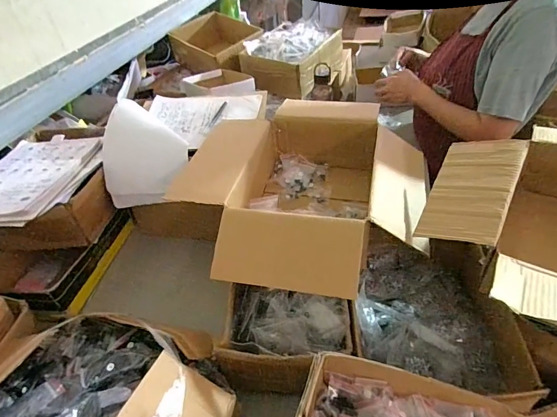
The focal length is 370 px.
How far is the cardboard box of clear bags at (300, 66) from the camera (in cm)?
131.5
